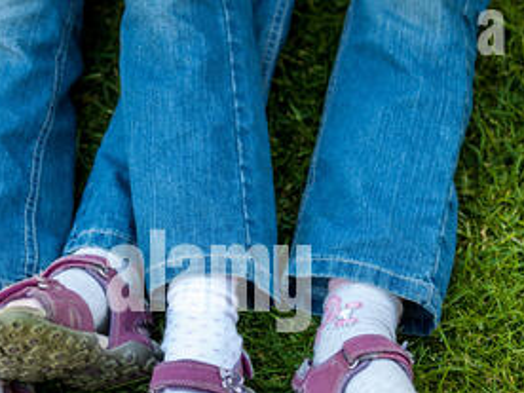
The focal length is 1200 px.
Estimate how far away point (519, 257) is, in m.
1.110
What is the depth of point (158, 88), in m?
1.004
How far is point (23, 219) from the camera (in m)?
1.044
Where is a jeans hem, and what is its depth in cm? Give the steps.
Location: (384, 280)
Edges: (293, 268), (441, 308)
Size in pixels = √((441 − 293)² + (308 − 268)²) = 153 px
Real size ≈ 12.9 cm
Depth = focal length × real size / size in pixels = 1200 × 12.9 / 153 = 101.2 cm
